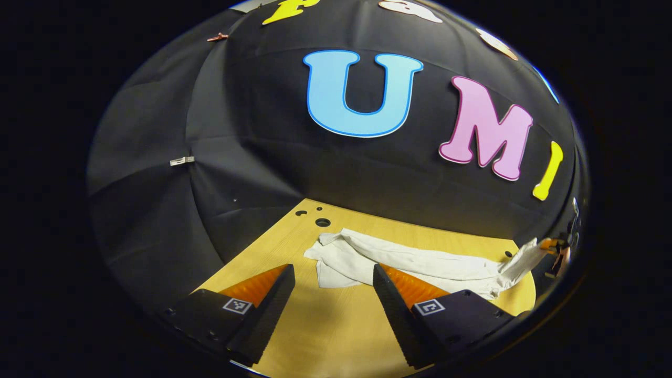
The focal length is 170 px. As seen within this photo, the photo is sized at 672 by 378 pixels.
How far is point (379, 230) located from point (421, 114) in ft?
1.487

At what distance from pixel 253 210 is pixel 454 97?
888mm

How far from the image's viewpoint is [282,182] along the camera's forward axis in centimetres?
65.9

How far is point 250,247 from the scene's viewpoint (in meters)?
0.429

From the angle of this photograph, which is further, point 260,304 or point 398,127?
point 398,127

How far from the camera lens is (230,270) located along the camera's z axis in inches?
12.98

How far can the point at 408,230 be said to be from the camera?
0.589 metres

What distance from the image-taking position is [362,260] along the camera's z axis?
434 millimetres

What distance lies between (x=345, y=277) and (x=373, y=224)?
28.0 centimetres

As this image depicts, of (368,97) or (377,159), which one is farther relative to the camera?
(377,159)

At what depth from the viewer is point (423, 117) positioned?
0.362 m

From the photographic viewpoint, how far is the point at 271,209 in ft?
2.359

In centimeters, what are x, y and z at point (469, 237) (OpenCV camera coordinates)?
(58.3, 22.0, 53.8)

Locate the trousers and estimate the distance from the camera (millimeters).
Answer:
[414, 260], 438 millimeters

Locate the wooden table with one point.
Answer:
[336, 336]

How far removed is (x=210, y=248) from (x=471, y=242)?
3.873 feet

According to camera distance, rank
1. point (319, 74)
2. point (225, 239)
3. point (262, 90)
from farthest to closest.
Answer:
1. point (225, 239)
2. point (262, 90)
3. point (319, 74)

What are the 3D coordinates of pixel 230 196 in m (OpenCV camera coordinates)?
(-0.453, 0.015, 0.626)

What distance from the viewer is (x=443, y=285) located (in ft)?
1.115
